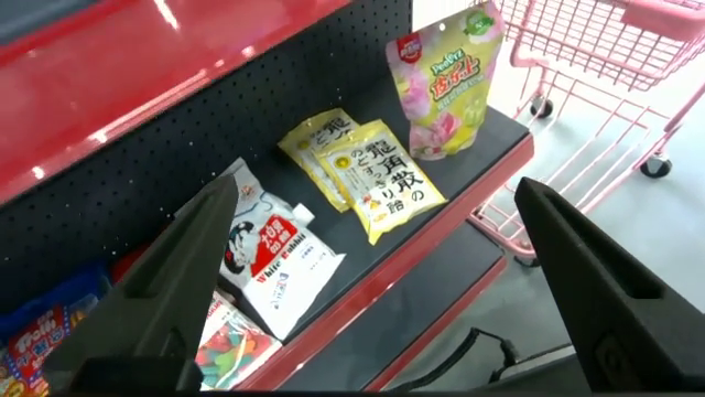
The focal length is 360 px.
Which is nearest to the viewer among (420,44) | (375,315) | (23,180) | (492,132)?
(23,180)

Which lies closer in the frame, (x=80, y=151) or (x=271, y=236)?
(x=80, y=151)

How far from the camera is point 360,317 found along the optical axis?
2.806ft

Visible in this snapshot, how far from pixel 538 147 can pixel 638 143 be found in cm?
28.0

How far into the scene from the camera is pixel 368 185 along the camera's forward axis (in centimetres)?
54.2

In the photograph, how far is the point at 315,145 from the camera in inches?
23.93

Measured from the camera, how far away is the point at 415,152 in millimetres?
582

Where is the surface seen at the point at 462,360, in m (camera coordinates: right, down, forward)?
(0.270, 0.378, 0.889)

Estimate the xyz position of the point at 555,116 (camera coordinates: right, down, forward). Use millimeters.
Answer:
(687, -306, 1215)

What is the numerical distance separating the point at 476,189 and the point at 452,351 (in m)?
0.508

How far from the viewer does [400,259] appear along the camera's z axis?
52.4 centimetres

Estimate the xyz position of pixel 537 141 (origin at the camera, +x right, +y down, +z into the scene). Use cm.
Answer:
(60.7, -21.4, 118.3)

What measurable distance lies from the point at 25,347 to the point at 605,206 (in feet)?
4.322

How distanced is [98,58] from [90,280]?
0.493m

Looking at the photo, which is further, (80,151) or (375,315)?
(375,315)

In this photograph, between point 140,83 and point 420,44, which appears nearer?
point 140,83

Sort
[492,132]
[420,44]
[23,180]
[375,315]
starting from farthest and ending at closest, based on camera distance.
[375,315] > [492,132] > [420,44] > [23,180]

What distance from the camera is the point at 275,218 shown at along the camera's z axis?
1.659ft

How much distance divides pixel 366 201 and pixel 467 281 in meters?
0.473

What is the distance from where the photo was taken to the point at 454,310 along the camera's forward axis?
2.840 feet

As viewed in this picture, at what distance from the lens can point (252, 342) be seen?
1.497 ft

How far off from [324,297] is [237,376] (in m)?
0.142

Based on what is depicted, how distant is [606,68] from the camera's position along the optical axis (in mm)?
511
